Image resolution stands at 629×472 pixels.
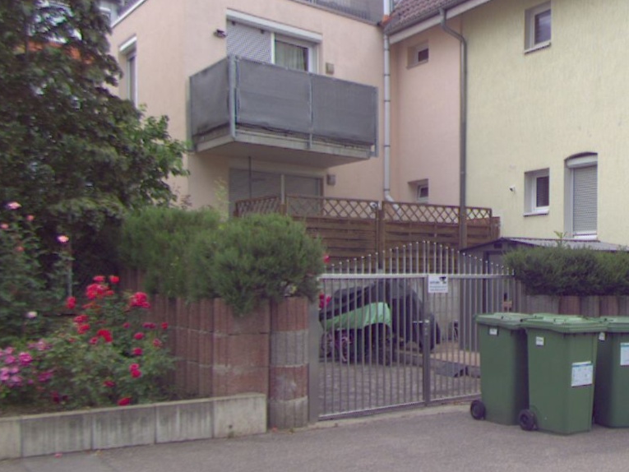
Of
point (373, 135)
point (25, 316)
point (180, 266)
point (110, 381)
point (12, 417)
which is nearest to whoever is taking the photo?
point (12, 417)

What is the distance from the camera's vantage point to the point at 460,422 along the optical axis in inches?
305

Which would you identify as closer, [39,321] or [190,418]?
[190,418]

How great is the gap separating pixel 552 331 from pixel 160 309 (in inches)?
172

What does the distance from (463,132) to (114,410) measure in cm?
1190

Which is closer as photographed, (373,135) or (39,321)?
(39,321)

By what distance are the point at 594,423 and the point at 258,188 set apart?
10.9m

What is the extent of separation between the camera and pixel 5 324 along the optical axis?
343 inches

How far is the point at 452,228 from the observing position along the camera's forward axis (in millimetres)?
15650

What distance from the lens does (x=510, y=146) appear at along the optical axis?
15995mm

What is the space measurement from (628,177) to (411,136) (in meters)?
6.95

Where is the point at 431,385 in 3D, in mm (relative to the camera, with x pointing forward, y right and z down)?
(10357, 1500, 1843)

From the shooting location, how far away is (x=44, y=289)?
8873 millimetres

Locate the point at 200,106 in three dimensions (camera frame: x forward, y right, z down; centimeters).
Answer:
(1572, -197, -224)

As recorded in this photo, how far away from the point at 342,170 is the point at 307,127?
128 inches

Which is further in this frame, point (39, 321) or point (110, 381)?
point (39, 321)

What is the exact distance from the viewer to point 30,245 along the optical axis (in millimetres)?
9033

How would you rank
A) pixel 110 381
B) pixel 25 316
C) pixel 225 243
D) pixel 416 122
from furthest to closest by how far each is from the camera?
pixel 416 122, pixel 25 316, pixel 225 243, pixel 110 381

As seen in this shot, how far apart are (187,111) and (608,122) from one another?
7.93 metres

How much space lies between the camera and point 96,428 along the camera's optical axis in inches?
271

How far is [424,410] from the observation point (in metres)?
8.35

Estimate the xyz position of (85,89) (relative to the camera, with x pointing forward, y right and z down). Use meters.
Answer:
(11.31, -2.82, -1.77)

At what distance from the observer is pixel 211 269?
25.4 ft
